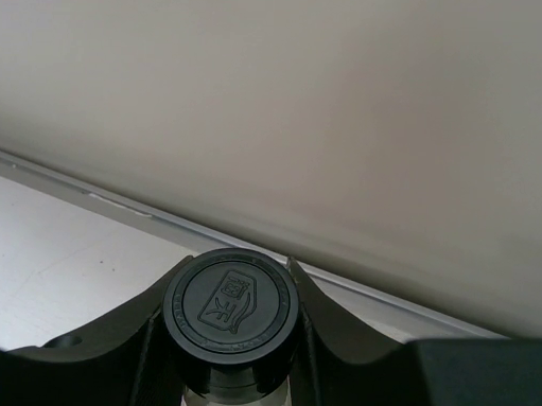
Input: Depth-wise, the spot at (x=161, y=302) or the spot at (x=48, y=320): which comes first?
Output: spot at (x=161, y=302)
Input: how far behind the spot at (x=495, y=11), depth-wise, is the spot at (x=134, y=204)? Use m. Just the number.
Output: 0.247
Input: Is the spot at (x=521, y=113) nearer than 0.2 meters to the camera or not? True or false?
Output: false
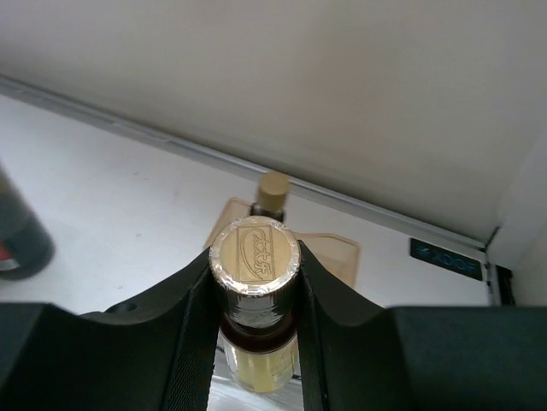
Input: Depth-wise, the spot at (x=124, y=307) or the spot at (x=502, y=203): which comes first?
Output: spot at (x=124, y=307)
Input: how far behind the spot at (x=209, y=312), depth-wise, is the spot at (x=16, y=152)? Use m. Just the number.
Output: 0.343
Input: Is the spot at (x=170, y=139) nearer than 1 meter to the camera or not? True or false?
Output: true
